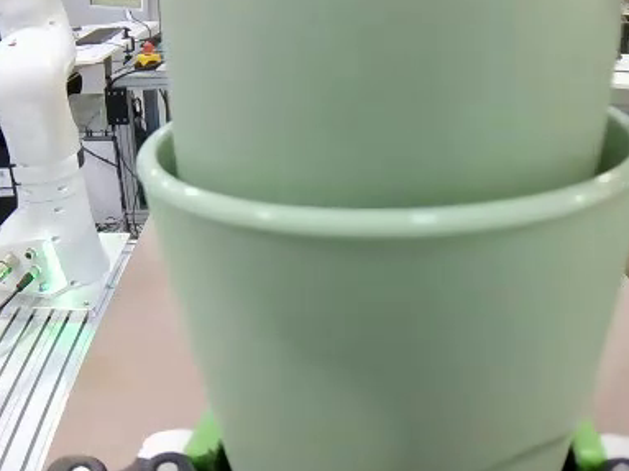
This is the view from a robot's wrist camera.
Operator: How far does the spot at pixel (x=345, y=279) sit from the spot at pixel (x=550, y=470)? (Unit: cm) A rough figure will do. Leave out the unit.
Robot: 6
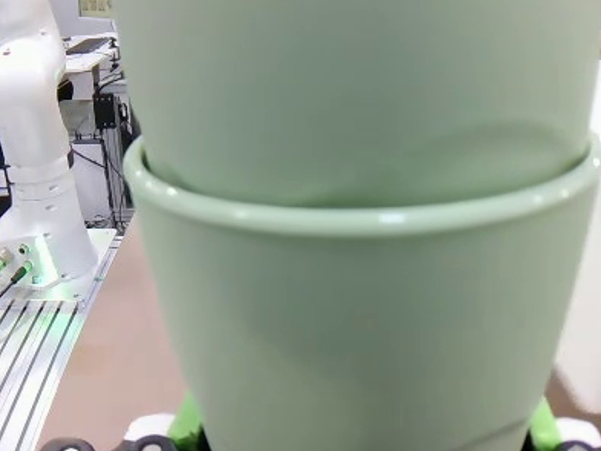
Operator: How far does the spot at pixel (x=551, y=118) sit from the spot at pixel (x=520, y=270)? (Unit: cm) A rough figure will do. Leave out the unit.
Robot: 2
